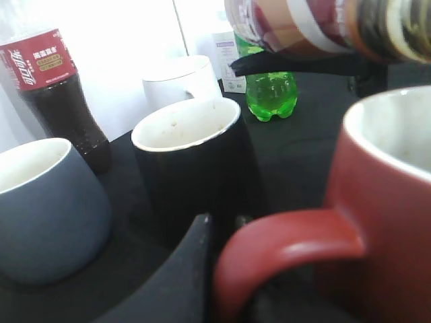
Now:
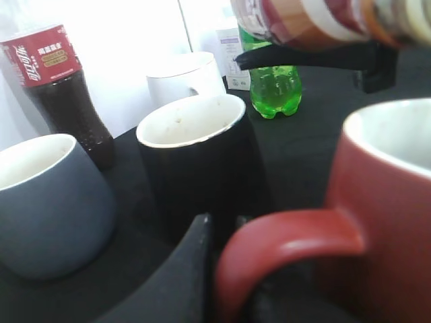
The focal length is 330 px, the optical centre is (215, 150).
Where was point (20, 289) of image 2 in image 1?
[16, 294]
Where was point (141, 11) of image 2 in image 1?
[136, 15]
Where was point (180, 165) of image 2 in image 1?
[175, 169]
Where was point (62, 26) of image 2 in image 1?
[57, 30]
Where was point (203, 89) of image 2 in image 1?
[198, 92]
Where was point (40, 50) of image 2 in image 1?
[35, 54]
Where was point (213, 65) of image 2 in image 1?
[209, 68]
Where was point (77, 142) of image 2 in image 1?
[72, 146]
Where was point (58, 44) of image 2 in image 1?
[53, 48]
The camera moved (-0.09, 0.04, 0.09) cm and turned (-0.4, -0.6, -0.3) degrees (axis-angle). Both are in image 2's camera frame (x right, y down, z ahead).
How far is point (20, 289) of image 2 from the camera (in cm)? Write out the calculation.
In image 1: (16, 294)
Lens distortion: small
Corrected for the turn = (16, 294) rotated by (0.4, 0.6, 0.3) degrees = (21, 289)
Parallax in x = 21 - 20 = 1 px, too small to triangulate
Depth by eye ~ 23.8 cm
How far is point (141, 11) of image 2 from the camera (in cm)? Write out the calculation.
In image 1: (136, 15)
Lens distortion: small
Corrected for the turn = (136, 15) rotated by (0.4, 0.6, 0.3) degrees = (140, 12)
Parallax in x = 140 - 141 = -1 px, too small to triangulate
Depth by eye ~ 43.3 cm
